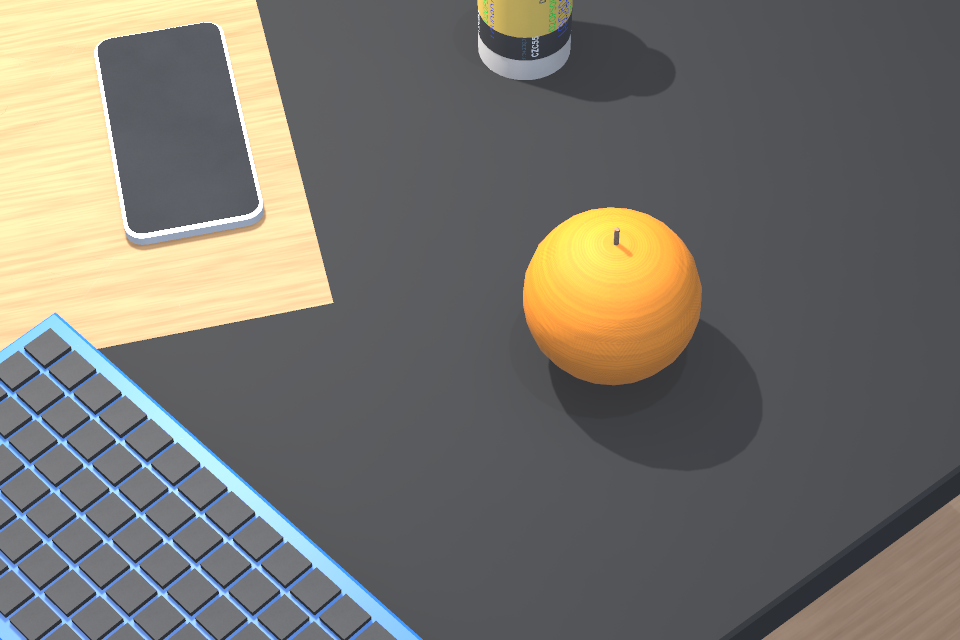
**Pick the nearer of the spot at (870, 625) and the spot at (700, 349).**
spot at (700, 349)

**Please report the distance between the lens and the phone at (177, 134). Report lengths in mm. A rough figure will do. Leave out the unit.**
1051

**What distance separates the spot at (582, 64) from the camera (mm)? A rough figure will do. Leave out the unit.**
1093

**How much distance separates the camera from the spot at (649, 294) (mm)? A rough figure will do. Leave out the unit.**
905

**Under 600 mm from the camera, the spot at (681, 314)? Yes or no?**
no

**Using depth, how far is the spot at (700, 349) from the phone at (177, 134) (mm)? A rough figure will do. Leave out the unit.**
300

